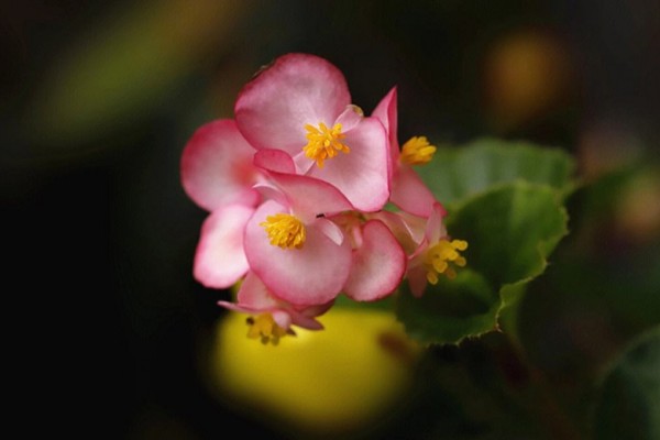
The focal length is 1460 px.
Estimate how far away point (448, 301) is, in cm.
26.1
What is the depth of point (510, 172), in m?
0.325
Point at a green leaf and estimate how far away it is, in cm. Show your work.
Position in the image: (491, 261)
Edge pixels: (422, 340), (550, 188)
Apparent size = sqrt((550 - 422)^2 + (340 - 188)^2) = 199 px
Physical size ≈ 3.6 cm
Depth = focal length * physical size / apparent size = 1460 * 3.6 / 199 = 26.4 cm
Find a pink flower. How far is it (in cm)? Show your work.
Position in the image: (220, 196)
Edge pixels: (220, 121), (222, 286)
Apparent size = sqrt((222 - 220)^2 + (286 - 121)^2) = 165 px
Physical size ≈ 2.8 cm
Depth = focal length * physical size / apparent size = 1460 * 2.8 / 165 = 24.8 cm
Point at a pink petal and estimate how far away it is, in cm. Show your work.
Position in the image: (290, 101)
Edge pixels: (241, 131), (340, 72)
Apparent size = sqrt((340 - 241)^2 + (131 - 72)^2) = 115 px
Physical size ≈ 1.9 cm
Depth = focal length * physical size / apparent size = 1460 * 1.9 / 115 = 24.1 cm
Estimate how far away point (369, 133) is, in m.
0.238
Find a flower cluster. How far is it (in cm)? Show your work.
Position in the image: (312, 199)
Edge pixels: (235, 102), (414, 294)
Apparent size = sqrt((414 - 235)^2 + (294 - 102)^2) = 262 px
Physical size ≈ 4.3 cm
Depth = focal length * physical size / apparent size = 1460 * 4.3 / 262 = 24.0 cm
